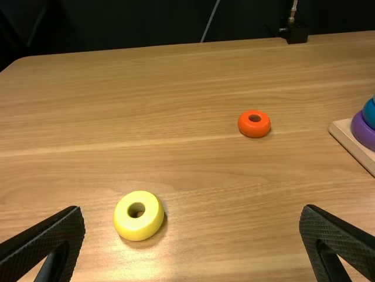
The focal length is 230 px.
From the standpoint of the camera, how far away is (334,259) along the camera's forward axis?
0.07 metres

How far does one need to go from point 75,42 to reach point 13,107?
299mm

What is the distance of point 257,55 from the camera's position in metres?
0.50

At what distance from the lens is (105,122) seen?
0.35 m

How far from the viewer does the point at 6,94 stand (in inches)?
17.19

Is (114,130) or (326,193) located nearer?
(326,193)

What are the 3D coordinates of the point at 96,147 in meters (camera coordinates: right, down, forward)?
(-0.127, 0.011, 0.312)

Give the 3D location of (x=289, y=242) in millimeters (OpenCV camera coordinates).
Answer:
(90, 93, 205)

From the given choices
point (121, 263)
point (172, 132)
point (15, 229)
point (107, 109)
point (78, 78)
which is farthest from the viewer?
point (78, 78)

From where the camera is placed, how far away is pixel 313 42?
0.54m

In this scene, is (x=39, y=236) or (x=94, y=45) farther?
(x=94, y=45)

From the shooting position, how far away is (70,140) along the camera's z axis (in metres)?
0.33

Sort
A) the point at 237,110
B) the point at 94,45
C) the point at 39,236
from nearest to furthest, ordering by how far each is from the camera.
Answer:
the point at 39,236
the point at 237,110
the point at 94,45

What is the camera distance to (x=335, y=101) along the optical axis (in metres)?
0.36

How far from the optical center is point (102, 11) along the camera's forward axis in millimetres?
577

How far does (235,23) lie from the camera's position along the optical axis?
24.66 inches

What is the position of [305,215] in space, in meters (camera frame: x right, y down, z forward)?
(0.040, 0.026, 0.079)

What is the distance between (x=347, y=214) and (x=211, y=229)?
0.438 ft

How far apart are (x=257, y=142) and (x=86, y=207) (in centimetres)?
22.0

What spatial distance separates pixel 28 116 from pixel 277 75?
0.44 m

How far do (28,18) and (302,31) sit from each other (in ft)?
2.18

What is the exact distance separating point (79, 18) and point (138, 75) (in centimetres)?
28.4
